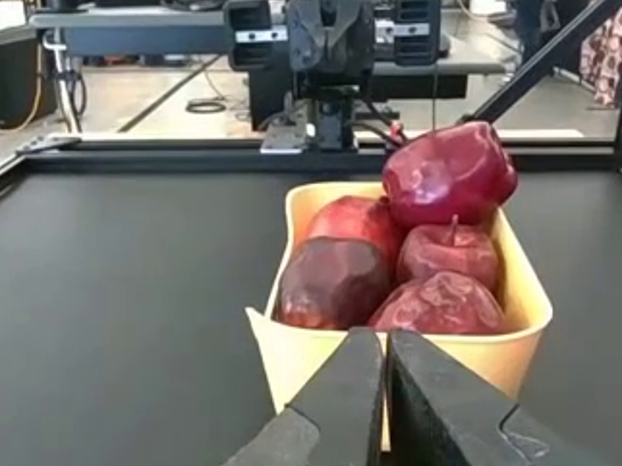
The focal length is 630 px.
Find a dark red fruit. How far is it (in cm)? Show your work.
Pixel: (443, 304)
Opposite edges: (388, 301), (500, 306)
Size in the image = sqrt((500 - 388)^2 + (306 - 301)^2) = 112 px
Physical size: about 5.5 cm
Distance = focal length * physical size / size in the image = 630 * 5.5 / 112 = 30.9 cm
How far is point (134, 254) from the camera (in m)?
0.545
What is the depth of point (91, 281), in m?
0.501
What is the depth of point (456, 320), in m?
0.299
